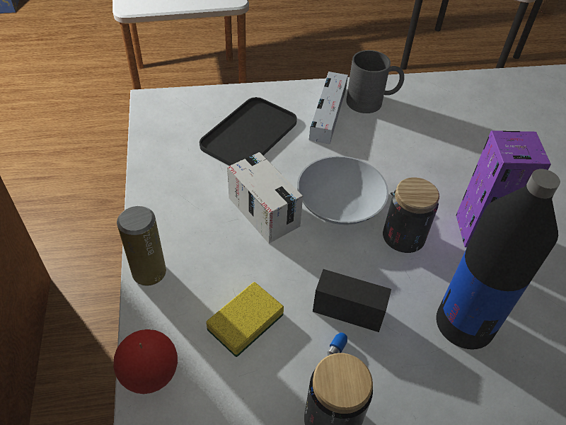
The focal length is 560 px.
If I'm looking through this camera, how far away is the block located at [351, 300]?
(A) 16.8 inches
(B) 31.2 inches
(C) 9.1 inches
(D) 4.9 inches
B
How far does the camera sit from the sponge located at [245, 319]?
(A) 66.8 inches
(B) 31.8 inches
B
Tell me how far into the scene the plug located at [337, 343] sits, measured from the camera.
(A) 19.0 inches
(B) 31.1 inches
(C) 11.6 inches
B
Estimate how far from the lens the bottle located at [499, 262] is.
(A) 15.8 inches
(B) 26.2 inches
B
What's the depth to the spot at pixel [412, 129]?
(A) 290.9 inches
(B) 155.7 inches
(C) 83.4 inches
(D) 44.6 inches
D
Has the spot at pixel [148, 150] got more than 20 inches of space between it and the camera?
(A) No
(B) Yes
B
